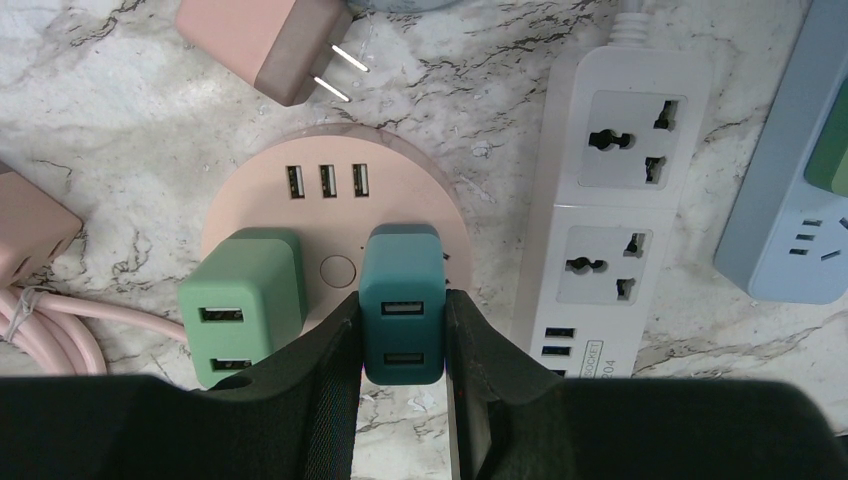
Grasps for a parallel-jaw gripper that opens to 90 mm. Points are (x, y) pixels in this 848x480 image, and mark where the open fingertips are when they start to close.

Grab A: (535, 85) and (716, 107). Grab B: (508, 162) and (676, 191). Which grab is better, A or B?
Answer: B

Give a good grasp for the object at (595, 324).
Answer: [[489, 243], [675, 237]]

